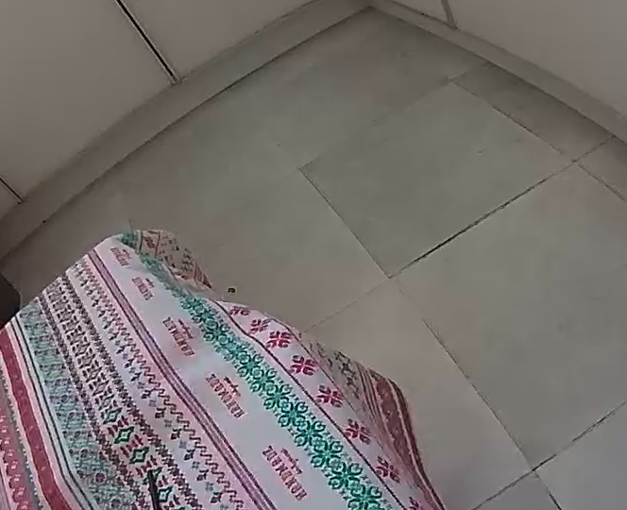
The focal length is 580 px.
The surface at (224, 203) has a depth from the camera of 95.8 cm.
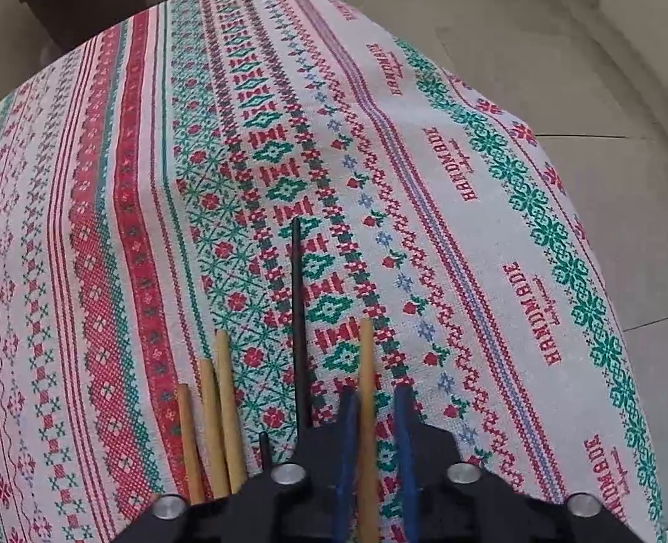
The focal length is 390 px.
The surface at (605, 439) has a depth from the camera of 10.3 cm.
